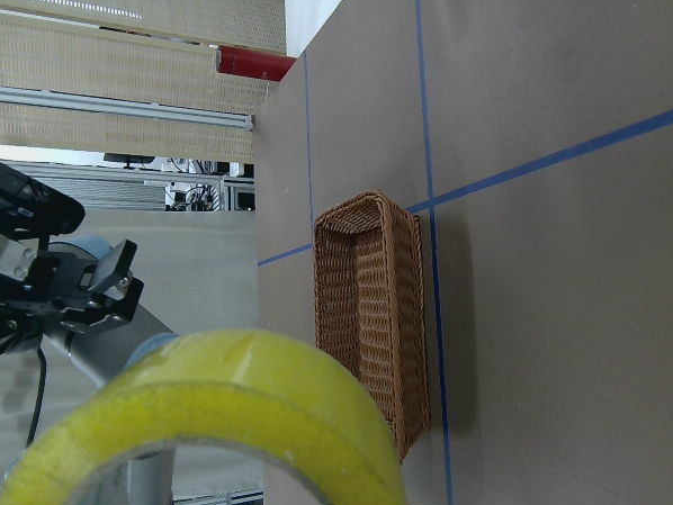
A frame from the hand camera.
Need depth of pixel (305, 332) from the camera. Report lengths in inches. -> About 41.5 inches from the camera.
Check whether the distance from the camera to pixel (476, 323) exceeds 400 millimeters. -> Yes
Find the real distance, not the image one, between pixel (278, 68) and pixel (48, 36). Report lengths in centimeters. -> Around 84.6 centimeters, point to point.
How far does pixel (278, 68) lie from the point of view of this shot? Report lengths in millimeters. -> Approximately 1276 millimeters.
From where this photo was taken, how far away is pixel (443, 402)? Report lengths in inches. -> 24.6 inches.
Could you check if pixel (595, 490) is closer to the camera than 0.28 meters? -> No
